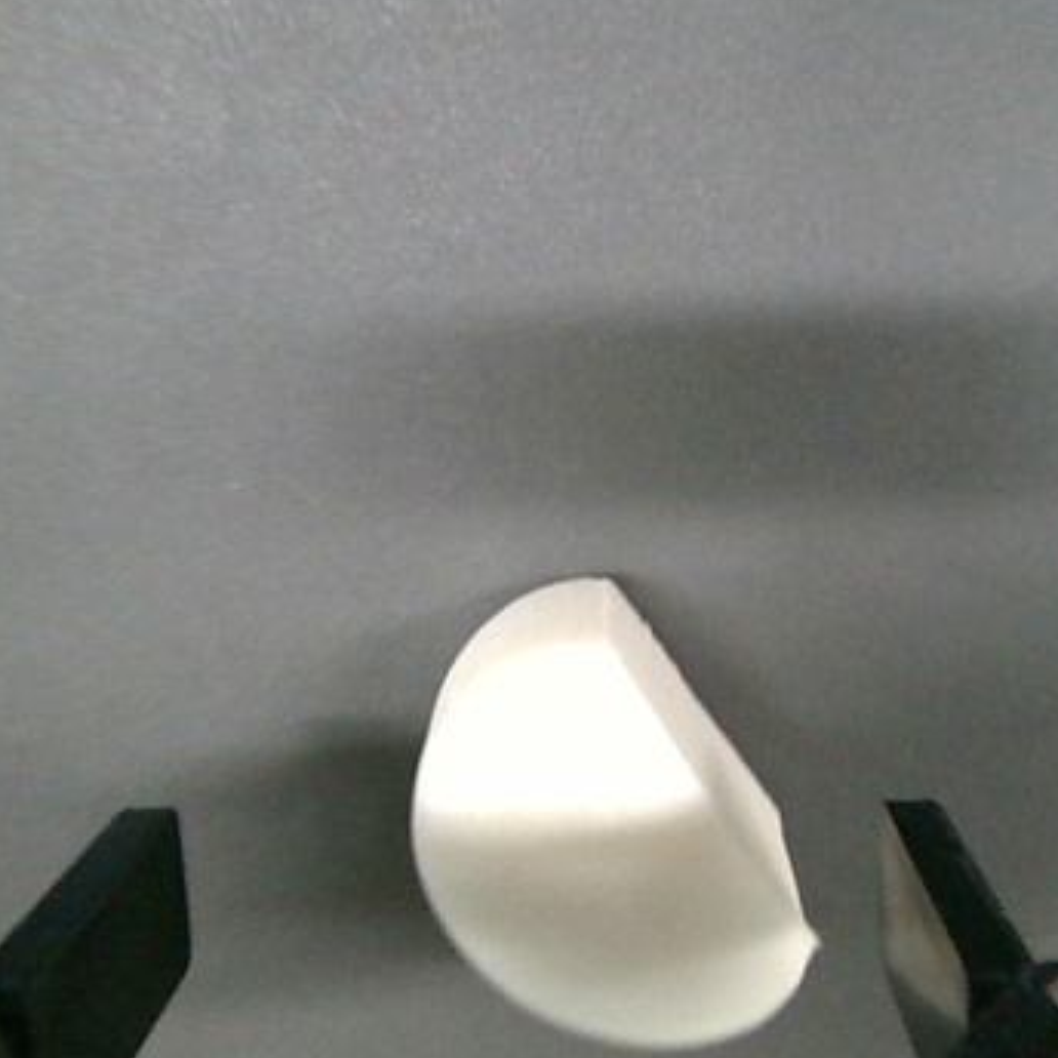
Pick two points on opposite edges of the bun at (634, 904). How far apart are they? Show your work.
True size ≈ 6.3 cm
Edges: (458, 655), (730, 1039)
Size in the image = √((730 − 458)² + (1039 − 655)²) = 471 px
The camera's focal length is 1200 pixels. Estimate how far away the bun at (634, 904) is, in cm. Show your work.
Depth = focal length × true size / size in the image = 1200 × 6.3 / 471 = 16.1 cm
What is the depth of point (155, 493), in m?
0.176
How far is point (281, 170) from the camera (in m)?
0.169
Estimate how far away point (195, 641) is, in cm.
18.0
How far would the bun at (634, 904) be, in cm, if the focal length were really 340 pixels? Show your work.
Depth = focal length × true size / size in the image = 340 × 6.3 / 471 = 4.5 cm
